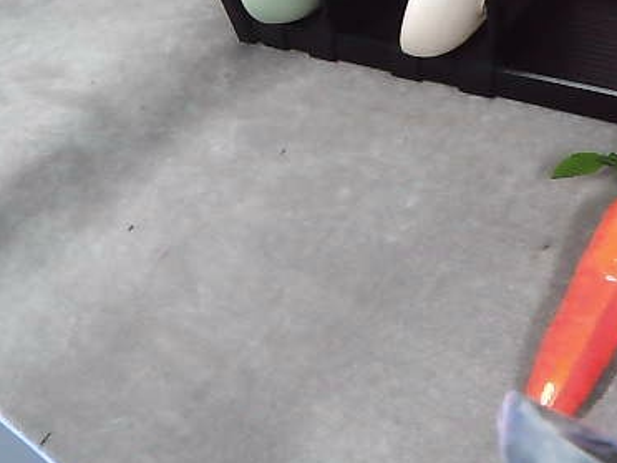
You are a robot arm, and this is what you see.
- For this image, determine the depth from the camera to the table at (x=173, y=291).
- 48.3 centimeters
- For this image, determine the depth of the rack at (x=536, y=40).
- 50.5 centimeters
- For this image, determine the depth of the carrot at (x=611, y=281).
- 36.9 centimeters
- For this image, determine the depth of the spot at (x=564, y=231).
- 42.6 centimeters
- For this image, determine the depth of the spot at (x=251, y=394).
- 42.2 centimeters
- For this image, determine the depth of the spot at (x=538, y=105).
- 48.3 centimeters
